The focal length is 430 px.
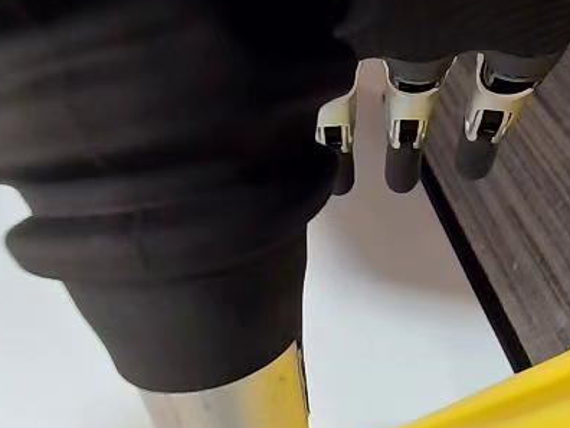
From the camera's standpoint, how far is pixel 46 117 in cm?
4.9

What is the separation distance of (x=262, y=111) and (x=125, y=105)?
0.014m

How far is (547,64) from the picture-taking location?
0.106 metres

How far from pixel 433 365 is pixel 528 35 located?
0.516 metres

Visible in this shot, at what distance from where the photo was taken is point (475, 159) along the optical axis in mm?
160

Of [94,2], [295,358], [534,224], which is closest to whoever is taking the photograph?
[94,2]

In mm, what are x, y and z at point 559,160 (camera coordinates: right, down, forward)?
(419, -83, 633)

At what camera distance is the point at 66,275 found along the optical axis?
5.5cm

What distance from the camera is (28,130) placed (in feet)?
0.163

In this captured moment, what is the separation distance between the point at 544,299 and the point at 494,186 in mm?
218

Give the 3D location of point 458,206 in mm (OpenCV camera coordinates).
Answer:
(326, -15, 788)

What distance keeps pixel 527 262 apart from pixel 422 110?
0.599m

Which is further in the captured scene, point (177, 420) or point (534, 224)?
point (534, 224)

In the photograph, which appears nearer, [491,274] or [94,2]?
[94,2]

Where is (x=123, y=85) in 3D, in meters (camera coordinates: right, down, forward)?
(-0.016, -0.012, 0.047)

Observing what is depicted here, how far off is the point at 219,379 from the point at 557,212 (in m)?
0.697

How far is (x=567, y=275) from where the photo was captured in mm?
578

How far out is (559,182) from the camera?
62.5 cm

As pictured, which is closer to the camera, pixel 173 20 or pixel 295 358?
pixel 173 20

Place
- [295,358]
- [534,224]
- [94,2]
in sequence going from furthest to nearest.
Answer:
[534,224] > [295,358] > [94,2]

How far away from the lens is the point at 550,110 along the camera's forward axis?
0.666m

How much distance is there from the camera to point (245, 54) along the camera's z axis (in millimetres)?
49

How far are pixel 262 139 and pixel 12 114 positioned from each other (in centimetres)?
2.5
